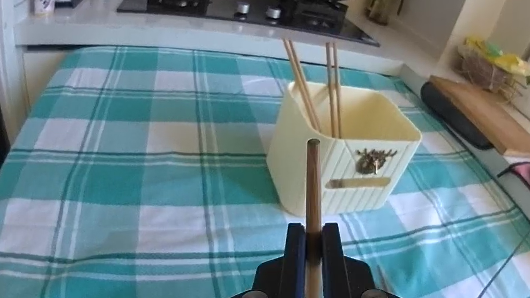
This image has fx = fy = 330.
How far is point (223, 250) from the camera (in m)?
0.335
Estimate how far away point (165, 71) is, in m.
0.596
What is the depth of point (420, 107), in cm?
80.1
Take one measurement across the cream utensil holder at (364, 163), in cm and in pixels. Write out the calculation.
True size: about 17.8 cm
Opposite edges: (337, 213), (350, 86)
Size in pixels = sqrt((350 - 337)^2 + (213 - 86)^2) = 128 px
